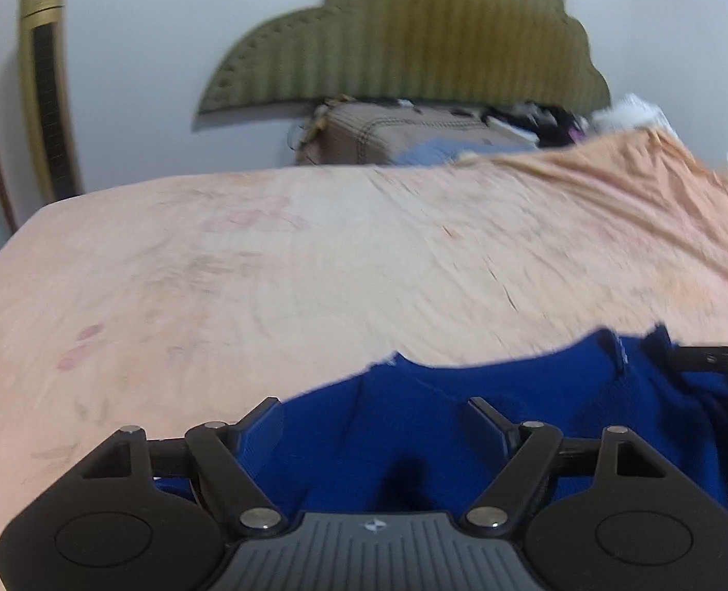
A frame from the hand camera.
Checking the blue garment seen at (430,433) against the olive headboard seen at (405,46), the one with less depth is the blue garment.
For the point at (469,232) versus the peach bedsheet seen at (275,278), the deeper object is the point at (469,232).
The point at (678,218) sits 484 millimeters from the camera.
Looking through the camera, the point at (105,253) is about 323 millimeters away.
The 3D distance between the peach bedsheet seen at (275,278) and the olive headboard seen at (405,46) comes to 1223 millimeters.
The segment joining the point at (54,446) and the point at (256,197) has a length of 341 millimeters.
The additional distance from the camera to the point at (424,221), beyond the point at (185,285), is 114 millimeters.
